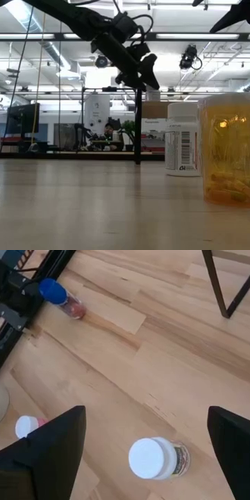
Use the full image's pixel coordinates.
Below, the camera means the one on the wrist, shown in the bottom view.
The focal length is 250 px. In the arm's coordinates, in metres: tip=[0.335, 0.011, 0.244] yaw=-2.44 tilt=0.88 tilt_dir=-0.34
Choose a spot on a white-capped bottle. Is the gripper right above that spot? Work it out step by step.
White-capped bottle: pixel (157, 459)
Going straight down, the gripper lands at: (239, 450)
Error right in the image ≈ -0.071 m
Error up in the image ≈ -0.014 m
Image right, in the arm's axes = (cos(yaw), sin(yaw)) = (cos(-2.44), sin(-2.44)) = (-0.764, -0.645)
Image up, in the arm's axes = (-sin(yaw), cos(yaw)) = (0.645, -0.764)
Move = error right · image right + error up · image up = -0.071 · (-0.764, -0.645) + (-0.014) · (0.645, -0.764) = (0.045, 0.056) m
New position = tip + move = (0.335, 0.011) + (0.045, 0.056) = (0.380, 0.067) m
Length of the move = √(0.045² + 0.056²) = 0.072 m
Lined up (within 0.02 m)? 0.072 ≥ 0.02, so no
